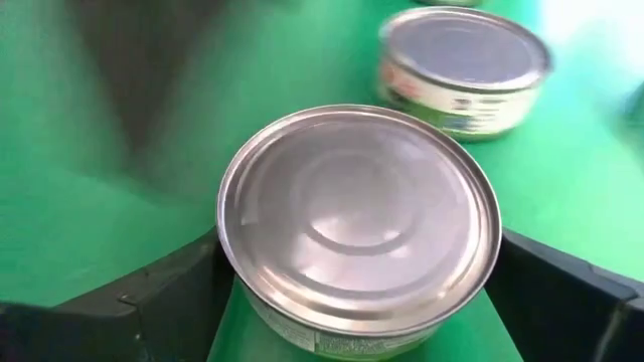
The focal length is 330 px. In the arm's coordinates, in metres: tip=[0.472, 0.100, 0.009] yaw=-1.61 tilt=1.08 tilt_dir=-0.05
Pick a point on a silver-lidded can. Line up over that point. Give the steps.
Silver-lidded can: pixel (359, 217)
Going straight down, the gripper lands at: (356, 237)
Offset right in the image ≈ 0.000 m
Offset up in the image ≈ -0.003 m
Image right, in the arm's axes = (cos(yaw), sin(yaw)) = (cos(-1.61), sin(-1.61)) = (-0.039, -0.999)
Image up, in the arm's axes = (-sin(yaw), cos(yaw)) = (0.999, -0.039)
Move = offset right × image right + offset up × image up = 0.000 × (-0.039, -0.999) + (-0.003) × (0.999, -0.039) = (-0.003, 0.000) m
Goal = tip + move = (0.472, 0.100) + (-0.003, 0.000) = (0.469, 0.100) m
Length of the move = √((-0.003)² + 0.000²) = 0.003 m
Lined up before moving (within 0.02 m)? 0.003 < 0.02, so yes
